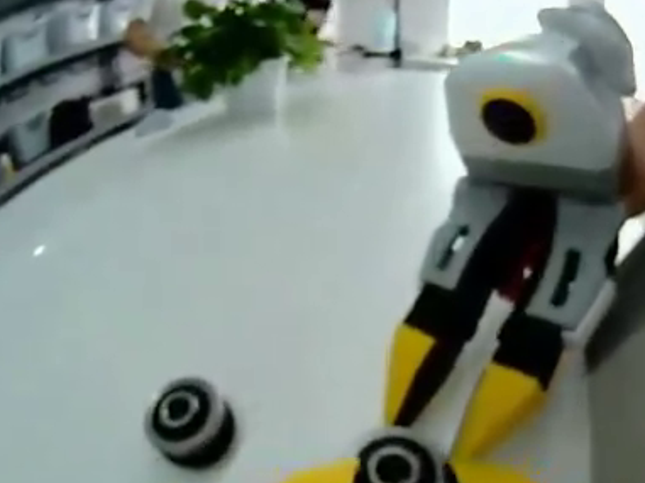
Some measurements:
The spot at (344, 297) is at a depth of 8.8 in.
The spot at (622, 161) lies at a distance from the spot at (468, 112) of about 2.9 in.
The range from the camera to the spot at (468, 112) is 5.0 in.
